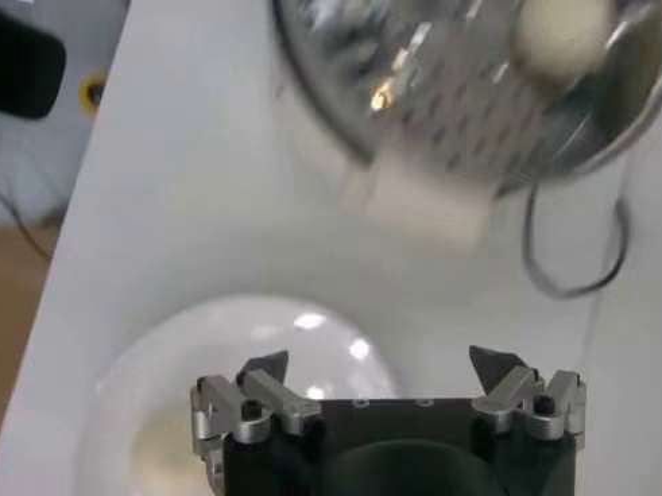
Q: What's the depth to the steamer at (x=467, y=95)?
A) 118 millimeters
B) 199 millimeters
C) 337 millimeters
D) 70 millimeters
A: C
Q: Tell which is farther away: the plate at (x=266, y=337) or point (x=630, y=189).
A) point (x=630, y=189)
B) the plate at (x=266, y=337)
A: A
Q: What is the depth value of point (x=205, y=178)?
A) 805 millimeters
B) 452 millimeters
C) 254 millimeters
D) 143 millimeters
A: B
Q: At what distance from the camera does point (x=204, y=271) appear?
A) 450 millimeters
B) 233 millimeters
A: A
